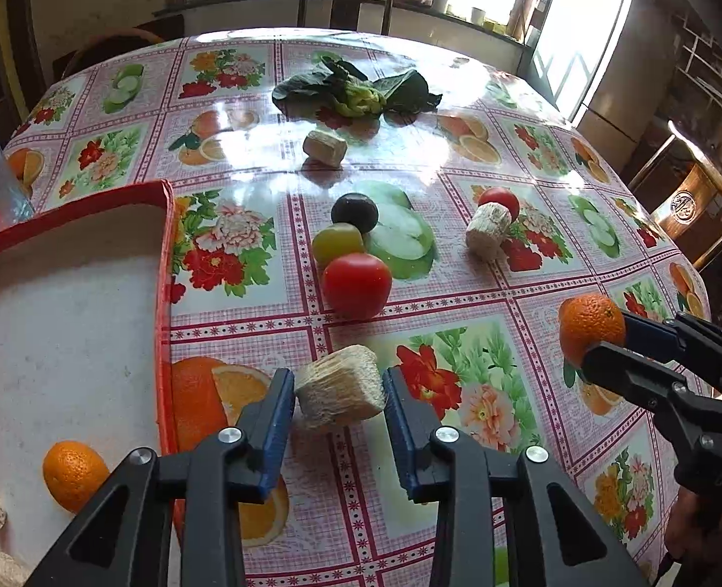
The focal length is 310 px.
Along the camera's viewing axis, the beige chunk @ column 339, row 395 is ten centimetres out.
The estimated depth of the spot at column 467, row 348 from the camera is sixteen centimetres.
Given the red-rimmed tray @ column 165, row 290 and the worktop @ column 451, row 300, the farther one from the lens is the worktop.
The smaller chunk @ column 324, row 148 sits twenty centimetres from the camera.
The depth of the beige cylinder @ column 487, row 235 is eighteen centimetres.
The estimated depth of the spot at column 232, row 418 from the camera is twelve centimetres.
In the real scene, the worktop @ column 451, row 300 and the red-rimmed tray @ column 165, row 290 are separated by fifteen centimetres, point to point.
